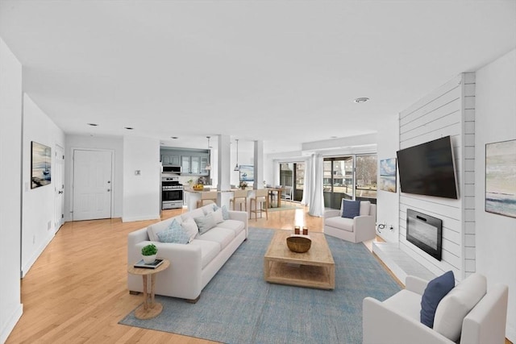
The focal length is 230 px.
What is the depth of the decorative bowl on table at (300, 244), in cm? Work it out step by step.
Edges: (286, 244), (311, 244)
Actual size ~ 34.9 cm
Apparent size = 311 - 286 = 25 px
Depth = focal length * actual size / apparent size = 230 * 34.9 / 25 = 321.1 cm
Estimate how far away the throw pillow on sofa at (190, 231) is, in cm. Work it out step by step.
Edges: (185, 219), (193, 239)
Actual size ~ 32.0 cm
Apparent size = sqrt((193 - 185)**2 + (239 - 219)**2) = 22 px
Depth = focal length * actual size / apparent size = 230 * 32.0 / 22 = 334.5 cm
